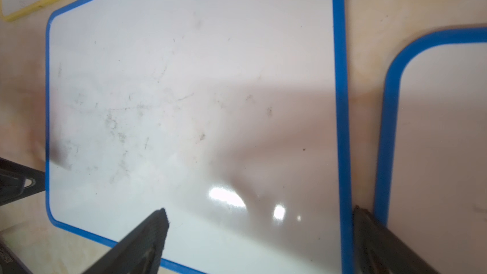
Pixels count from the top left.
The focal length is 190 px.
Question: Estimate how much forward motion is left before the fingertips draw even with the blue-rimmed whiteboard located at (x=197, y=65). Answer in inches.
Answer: 3.1

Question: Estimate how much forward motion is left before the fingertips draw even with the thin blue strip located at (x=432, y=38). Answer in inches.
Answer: 1.2

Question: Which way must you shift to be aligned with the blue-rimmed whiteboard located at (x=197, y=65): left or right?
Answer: left

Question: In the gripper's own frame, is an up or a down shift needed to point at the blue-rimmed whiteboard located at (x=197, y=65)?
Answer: up

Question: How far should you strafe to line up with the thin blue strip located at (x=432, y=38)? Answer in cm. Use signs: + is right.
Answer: 8.0

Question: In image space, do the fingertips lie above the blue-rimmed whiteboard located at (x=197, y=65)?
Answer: no

